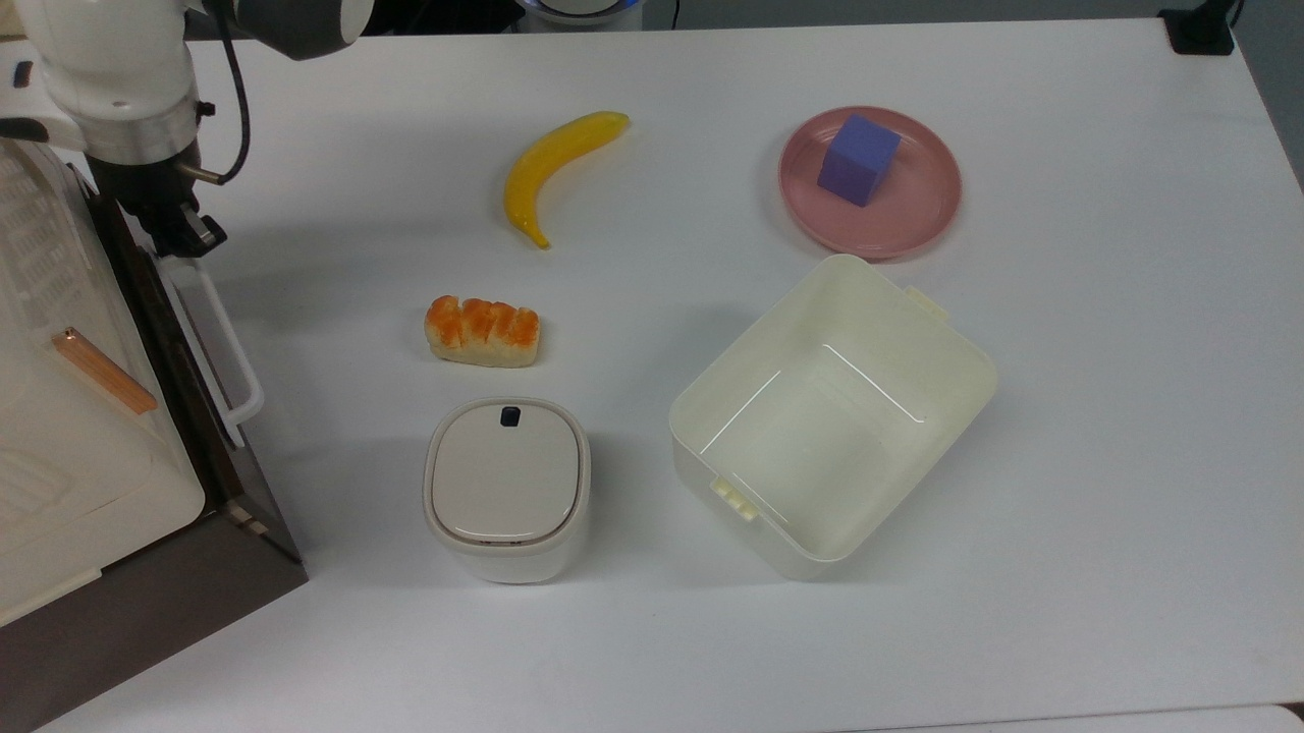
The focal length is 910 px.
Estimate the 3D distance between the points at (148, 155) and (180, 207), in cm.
8.0
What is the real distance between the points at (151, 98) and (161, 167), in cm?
7.6
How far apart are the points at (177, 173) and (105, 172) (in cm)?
4.5
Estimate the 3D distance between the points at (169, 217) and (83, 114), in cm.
13.5
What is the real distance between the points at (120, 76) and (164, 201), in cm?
14.2
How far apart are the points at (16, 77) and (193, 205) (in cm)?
14.0
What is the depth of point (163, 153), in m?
0.614
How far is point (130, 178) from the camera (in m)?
0.636
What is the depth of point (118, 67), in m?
0.533
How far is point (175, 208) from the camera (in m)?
0.680
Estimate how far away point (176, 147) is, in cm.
61.9
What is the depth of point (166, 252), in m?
0.768
